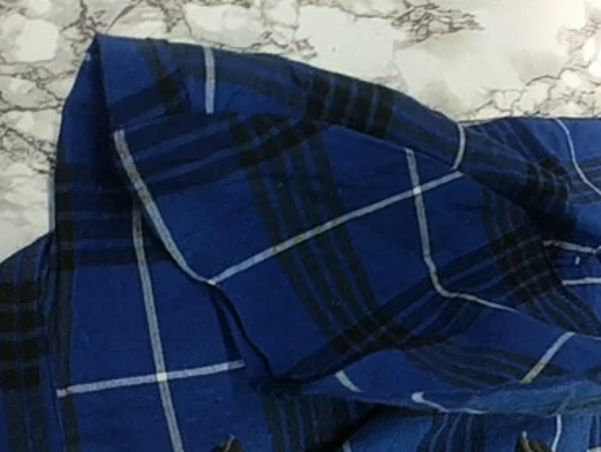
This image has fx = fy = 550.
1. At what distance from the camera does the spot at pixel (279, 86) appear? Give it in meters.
About 0.199 m from the camera.
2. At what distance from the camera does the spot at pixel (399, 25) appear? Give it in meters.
About 0.288 m from the camera.
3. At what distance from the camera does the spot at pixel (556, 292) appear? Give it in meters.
About 0.271 m from the camera.
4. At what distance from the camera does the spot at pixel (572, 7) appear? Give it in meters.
About 0.356 m from the camera.
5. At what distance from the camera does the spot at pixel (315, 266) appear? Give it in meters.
About 0.229 m from the camera.
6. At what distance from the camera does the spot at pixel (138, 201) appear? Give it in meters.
About 0.189 m from the camera.
